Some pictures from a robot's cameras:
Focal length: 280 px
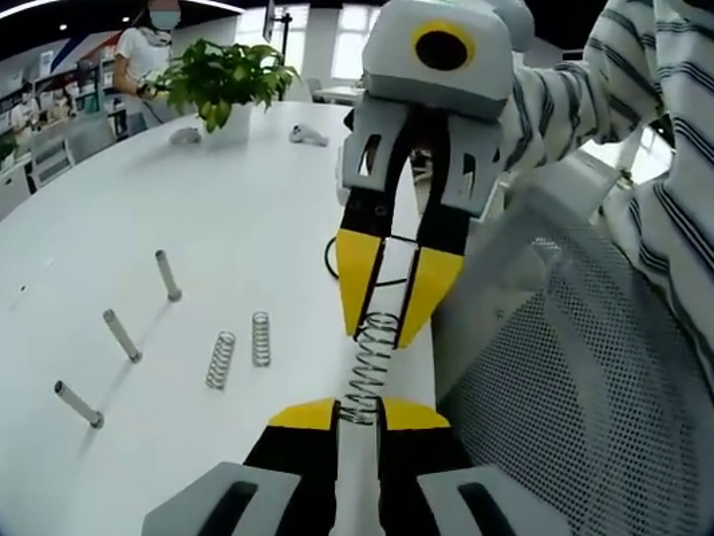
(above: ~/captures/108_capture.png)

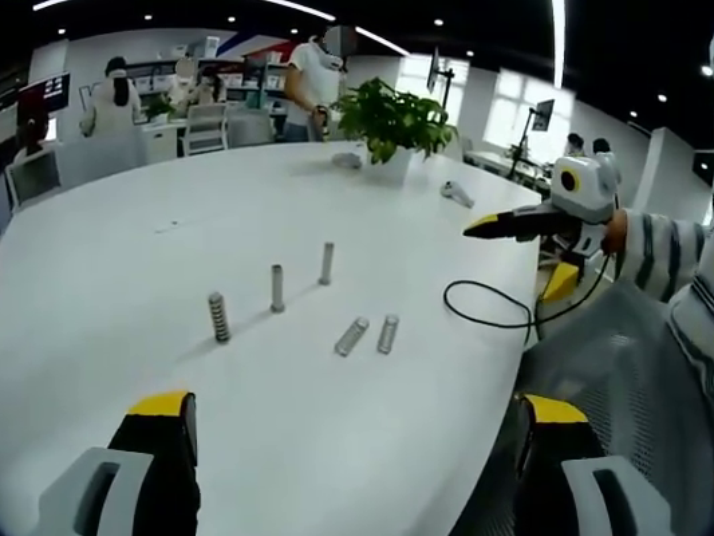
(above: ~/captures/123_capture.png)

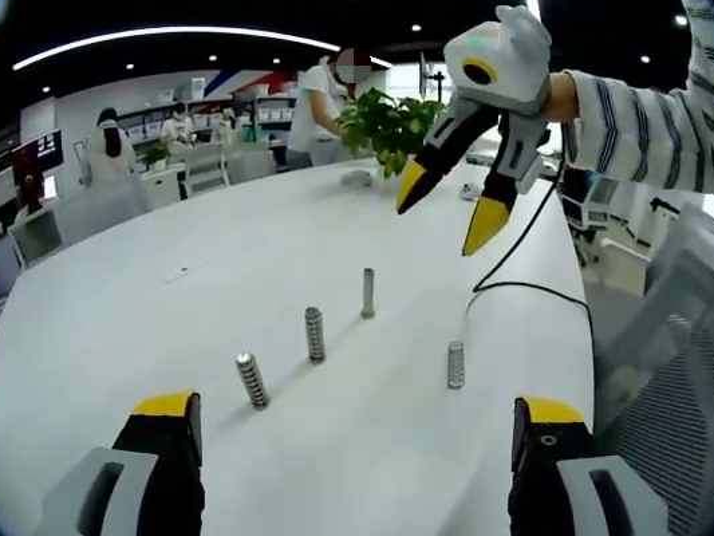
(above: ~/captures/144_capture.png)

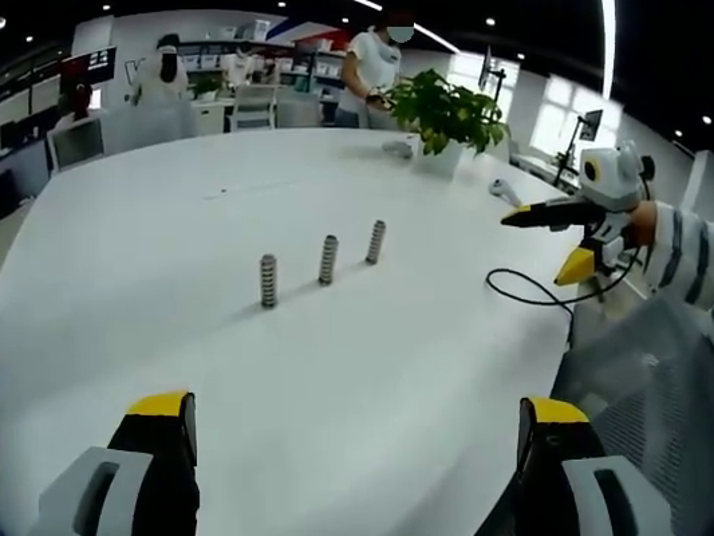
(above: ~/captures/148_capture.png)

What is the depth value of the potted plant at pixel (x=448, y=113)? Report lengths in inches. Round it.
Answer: 28
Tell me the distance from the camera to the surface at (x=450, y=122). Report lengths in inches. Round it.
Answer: 28
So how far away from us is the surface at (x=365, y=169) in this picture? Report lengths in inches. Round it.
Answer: 29
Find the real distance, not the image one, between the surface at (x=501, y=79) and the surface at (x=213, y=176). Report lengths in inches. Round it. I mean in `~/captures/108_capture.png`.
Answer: 23
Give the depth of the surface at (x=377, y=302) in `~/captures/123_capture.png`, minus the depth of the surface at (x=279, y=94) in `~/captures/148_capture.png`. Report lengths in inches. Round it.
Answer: -84
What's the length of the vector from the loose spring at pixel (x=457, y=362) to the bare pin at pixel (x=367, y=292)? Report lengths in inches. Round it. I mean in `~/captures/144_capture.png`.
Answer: 5
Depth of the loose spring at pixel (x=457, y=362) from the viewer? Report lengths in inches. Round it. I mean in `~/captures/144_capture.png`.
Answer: 10
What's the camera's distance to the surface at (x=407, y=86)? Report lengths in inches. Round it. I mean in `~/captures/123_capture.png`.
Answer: 200
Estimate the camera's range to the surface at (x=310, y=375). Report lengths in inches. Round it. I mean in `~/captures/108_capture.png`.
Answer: 9
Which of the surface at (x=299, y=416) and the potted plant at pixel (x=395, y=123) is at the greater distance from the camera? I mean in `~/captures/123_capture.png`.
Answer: potted plant at pixel (x=395, y=123)
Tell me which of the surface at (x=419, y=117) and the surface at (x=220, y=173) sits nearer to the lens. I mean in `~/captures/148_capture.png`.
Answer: surface at (x=220, y=173)
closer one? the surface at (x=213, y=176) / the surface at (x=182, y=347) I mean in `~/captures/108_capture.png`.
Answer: surface at (x=182, y=347)
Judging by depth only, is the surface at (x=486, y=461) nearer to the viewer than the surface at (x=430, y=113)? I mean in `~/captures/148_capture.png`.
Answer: Yes.
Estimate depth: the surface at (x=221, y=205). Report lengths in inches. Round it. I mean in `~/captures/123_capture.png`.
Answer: 21
